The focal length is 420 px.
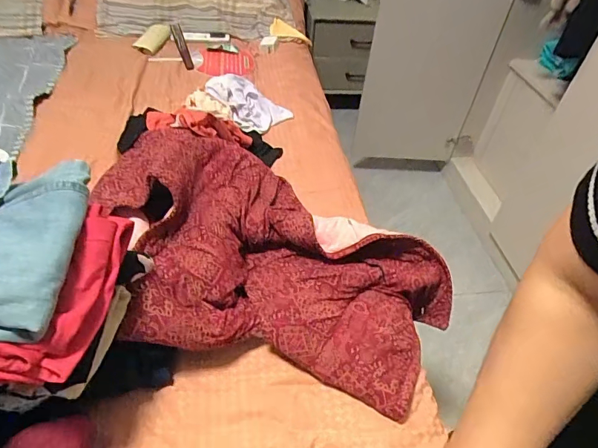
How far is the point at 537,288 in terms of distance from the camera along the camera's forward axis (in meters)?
0.328

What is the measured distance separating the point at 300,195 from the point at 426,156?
1085 millimetres

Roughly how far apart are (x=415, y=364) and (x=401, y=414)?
0.289 ft

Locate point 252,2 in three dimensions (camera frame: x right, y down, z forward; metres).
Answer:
(-0.172, -0.822, 1.555)

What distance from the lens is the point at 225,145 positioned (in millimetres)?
847

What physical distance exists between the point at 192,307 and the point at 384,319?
292 mm

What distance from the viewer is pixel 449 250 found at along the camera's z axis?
1501 millimetres

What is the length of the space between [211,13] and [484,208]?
1238 mm

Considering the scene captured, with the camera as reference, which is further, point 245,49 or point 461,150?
point 461,150

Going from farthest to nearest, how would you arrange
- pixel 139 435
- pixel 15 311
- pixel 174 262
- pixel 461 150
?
pixel 461 150
pixel 174 262
pixel 139 435
pixel 15 311

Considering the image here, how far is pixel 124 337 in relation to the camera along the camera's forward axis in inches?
21.03

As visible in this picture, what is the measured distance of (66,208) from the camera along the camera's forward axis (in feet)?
1.466

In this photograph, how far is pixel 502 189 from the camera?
1462mm

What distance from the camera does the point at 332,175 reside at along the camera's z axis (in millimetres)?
970

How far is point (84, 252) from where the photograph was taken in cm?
46.3

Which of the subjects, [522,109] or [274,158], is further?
[522,109]

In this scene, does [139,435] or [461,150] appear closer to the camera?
[139,435]

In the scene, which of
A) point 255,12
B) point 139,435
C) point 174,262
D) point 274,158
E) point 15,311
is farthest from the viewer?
point 255,12

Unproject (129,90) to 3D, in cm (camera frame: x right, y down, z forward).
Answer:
(-47.7, -37.7, 118.0)

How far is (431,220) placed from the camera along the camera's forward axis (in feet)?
5.156

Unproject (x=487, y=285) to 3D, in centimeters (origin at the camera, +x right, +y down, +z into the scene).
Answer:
(62.8, 20.7, 140.0)

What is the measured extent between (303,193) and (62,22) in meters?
1.237

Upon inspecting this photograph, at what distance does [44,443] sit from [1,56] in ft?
4.591
